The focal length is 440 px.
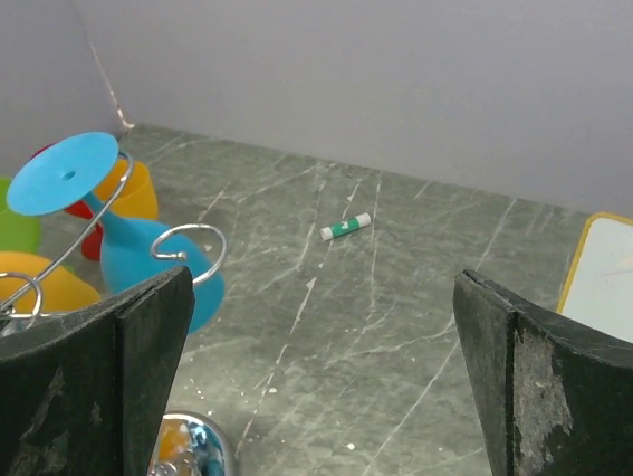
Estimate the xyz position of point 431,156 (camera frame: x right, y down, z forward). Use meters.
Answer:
(0.201, -0.141, 0.752)

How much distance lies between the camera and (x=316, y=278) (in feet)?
2.118

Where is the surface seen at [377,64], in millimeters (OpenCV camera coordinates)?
(95, -269, 665)

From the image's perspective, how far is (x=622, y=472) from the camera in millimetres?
64

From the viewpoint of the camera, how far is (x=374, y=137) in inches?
30.18

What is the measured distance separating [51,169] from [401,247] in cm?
49.4

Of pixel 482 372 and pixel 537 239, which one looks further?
pixel 537 239

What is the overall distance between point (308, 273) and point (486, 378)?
21.26 inches

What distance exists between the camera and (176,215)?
74.8 cm

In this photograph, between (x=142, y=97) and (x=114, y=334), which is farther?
(x=142, y=97)

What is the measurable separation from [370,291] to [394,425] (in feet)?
0.616

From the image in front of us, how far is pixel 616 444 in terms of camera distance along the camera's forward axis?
0.062 m

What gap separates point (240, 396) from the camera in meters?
0.531

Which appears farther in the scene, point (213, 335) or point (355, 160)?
point (355, 160)

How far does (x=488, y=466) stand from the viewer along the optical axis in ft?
1.523

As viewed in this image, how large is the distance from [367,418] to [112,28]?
2.556 ft

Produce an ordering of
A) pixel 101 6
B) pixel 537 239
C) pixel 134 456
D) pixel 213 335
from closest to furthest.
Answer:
pixel 134 456 → pixel 213 335 → pixel 537 239 → pixel 101 6

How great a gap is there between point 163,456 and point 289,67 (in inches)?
22.92

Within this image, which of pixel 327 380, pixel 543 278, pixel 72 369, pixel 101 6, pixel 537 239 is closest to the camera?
pixel 72 369

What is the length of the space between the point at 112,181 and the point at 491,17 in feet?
1.793

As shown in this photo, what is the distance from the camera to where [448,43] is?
60.2 centimetres

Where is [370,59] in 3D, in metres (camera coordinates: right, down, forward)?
(0.083, -0.275, 0.664)

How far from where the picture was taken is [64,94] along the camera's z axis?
0.807 metres
